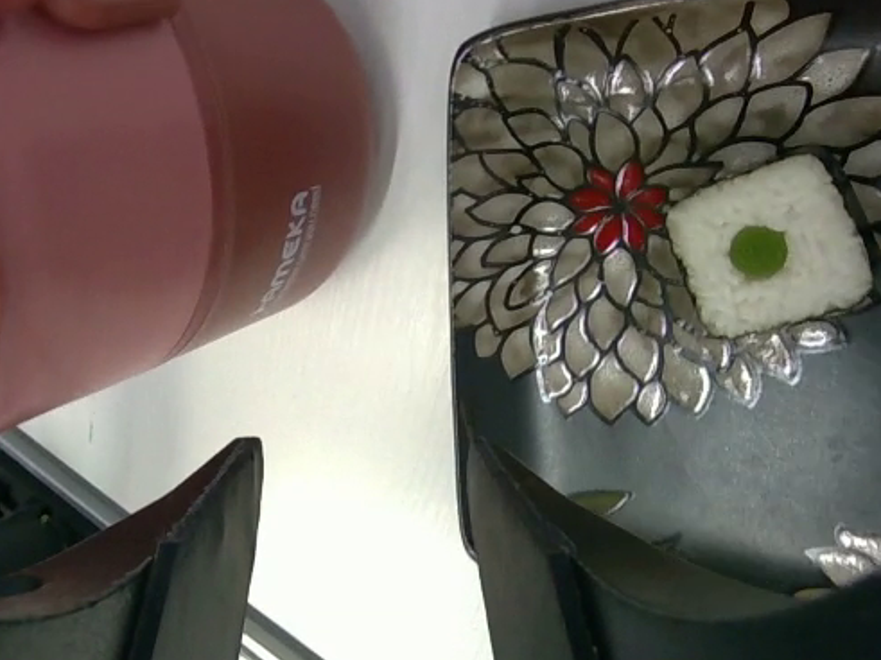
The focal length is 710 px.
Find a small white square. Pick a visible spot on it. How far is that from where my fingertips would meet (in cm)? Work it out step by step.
Where the fingertips would meet: at (363, 456), depth ≈ 14.9 cm
Small white square: at (788, 196), depth ≈ 17.3 cm
Forward = object depth − fingertip depth = 17.3 − 14.9 = 2.4 cm
Right of the fingertips ≈ 10.6 cm
Down from the fingertips ≈ -6.1 cm
Distance = √(forward² + right² + down²) = √(2.4² + 10.6² + (-6.1)²) = 12.5 cm
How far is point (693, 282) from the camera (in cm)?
19.2
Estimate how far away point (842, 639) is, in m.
0.04
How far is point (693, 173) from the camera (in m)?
0.20
